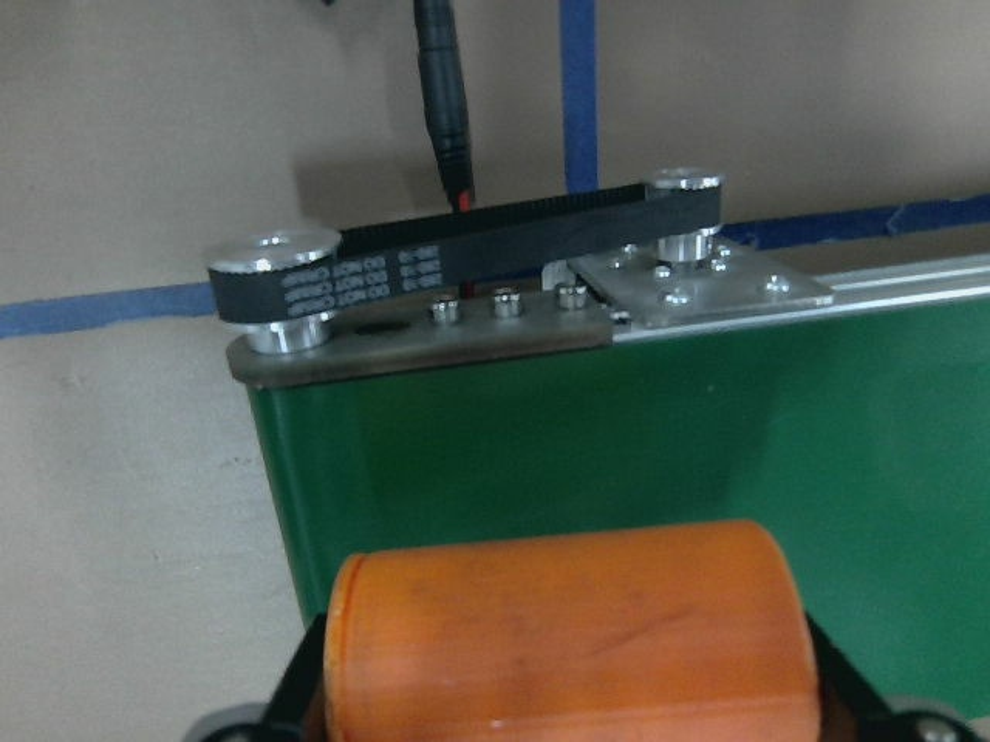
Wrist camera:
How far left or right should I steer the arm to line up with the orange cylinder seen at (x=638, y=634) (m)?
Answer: 0.011 m right
